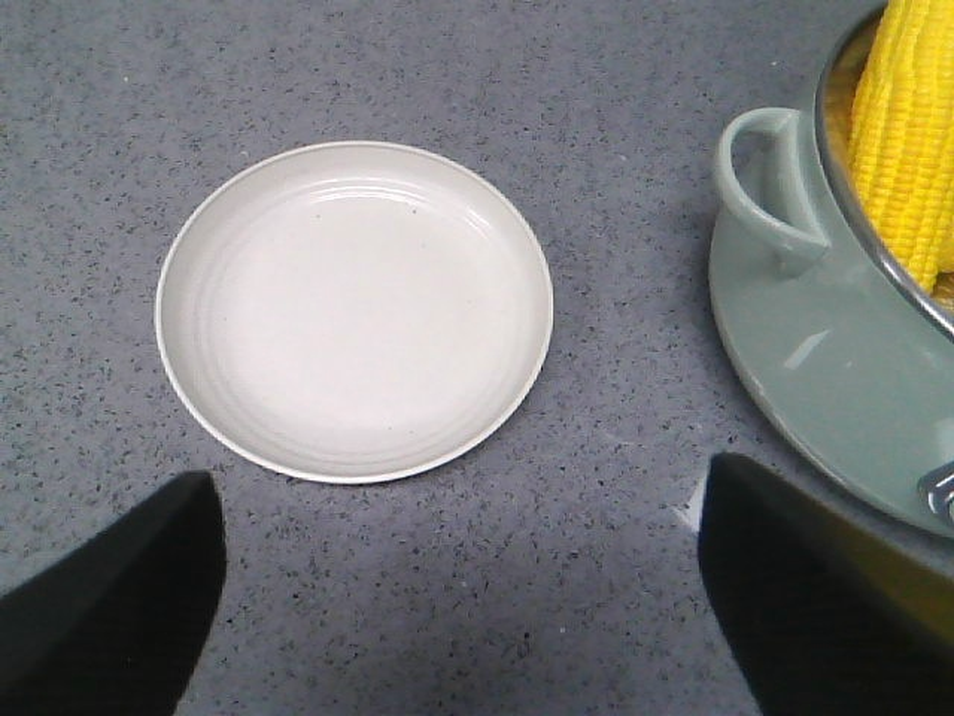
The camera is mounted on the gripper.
Which vertical edge of the picture, right or left, is furthest from the bright yellow husked corn cob?
left
To get rid of the bright yellow husked corn cob with a single half-width crop, which side should I cut away, right or left?
right
